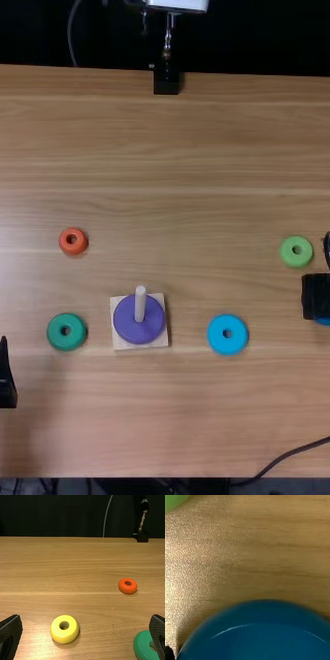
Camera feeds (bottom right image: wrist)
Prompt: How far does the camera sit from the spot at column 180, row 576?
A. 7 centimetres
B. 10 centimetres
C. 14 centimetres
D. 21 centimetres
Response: B

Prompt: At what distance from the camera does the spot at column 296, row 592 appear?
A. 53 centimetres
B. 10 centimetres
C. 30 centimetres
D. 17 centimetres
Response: B

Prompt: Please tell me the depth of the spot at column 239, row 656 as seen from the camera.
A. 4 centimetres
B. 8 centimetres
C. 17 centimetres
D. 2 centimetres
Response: B

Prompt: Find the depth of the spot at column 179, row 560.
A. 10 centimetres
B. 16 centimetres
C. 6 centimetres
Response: A

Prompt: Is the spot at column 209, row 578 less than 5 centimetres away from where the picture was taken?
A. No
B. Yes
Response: A

